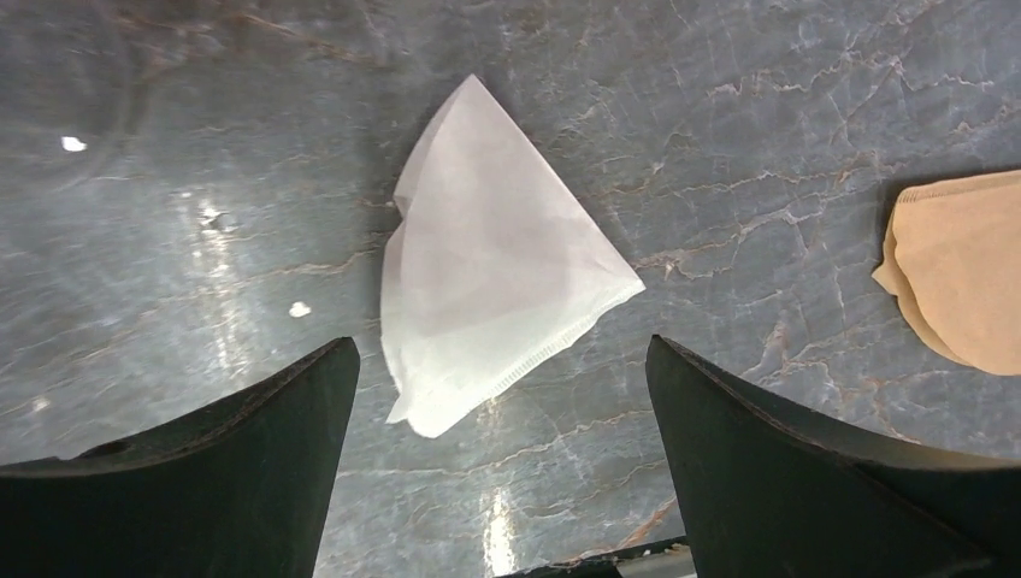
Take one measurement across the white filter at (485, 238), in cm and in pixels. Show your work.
True size ~ 9.3 cm
Opposite edges: (380, 323), (560, 180)
Size in the image = sqrt((560 - 380)**2 + (323 - 180)**2) = 230 px
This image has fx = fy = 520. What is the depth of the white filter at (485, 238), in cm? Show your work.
Distance = focal length * true size / size in the image = 520 * 9.3 / 230 = 21.0 cm
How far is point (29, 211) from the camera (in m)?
0.173
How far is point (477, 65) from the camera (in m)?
0.193
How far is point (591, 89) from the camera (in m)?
0.205
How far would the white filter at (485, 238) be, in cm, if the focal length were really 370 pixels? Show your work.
Distance = focal length * true size / size in the image = 370 * 9.3 / 230 = 15.0 cm
